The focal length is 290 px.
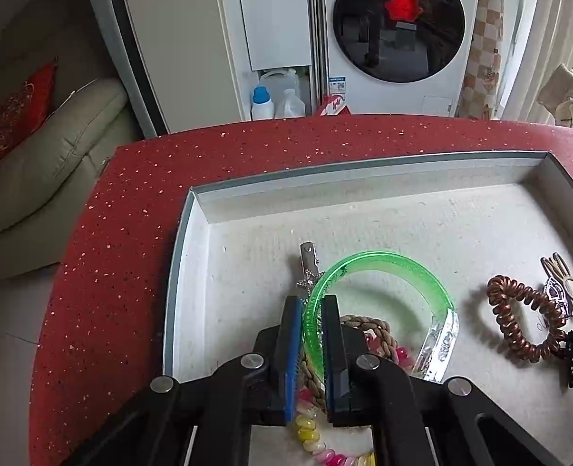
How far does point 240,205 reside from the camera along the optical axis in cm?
19.7

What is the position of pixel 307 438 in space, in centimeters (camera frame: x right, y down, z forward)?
(0.8, 9.5, 11.2)

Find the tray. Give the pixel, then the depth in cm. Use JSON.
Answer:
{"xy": [196, 208], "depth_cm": 18.6}

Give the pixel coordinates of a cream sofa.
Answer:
[49,151]

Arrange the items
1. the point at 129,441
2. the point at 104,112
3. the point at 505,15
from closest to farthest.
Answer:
the point at 129,441
the point at 104,112
the point at 505,15

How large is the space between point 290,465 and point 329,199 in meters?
0.164

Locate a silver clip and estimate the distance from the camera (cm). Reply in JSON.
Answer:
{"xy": [308, 258], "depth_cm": 16.8}

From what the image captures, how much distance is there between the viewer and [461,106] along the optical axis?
108.6cm

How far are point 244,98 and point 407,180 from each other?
2.620 feet

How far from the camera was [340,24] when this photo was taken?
809mm

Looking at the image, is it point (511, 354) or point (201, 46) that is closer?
point (511, 354)

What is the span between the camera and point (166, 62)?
68.1cm

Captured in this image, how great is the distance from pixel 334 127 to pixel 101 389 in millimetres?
294

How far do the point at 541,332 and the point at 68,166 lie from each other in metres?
0.831

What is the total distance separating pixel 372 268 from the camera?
0.502 ft

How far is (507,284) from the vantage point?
0.135 meters

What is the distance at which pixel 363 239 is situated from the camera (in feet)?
0.602

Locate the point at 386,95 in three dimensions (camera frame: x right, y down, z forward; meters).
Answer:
(0.392, -0.551, 1.031)

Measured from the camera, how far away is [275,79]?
1030 mm

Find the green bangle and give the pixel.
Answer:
(382, 280)

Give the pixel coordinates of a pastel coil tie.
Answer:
[334,456]

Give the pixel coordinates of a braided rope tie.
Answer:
[372, 325]

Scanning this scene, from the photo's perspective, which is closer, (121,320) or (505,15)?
(121,320)
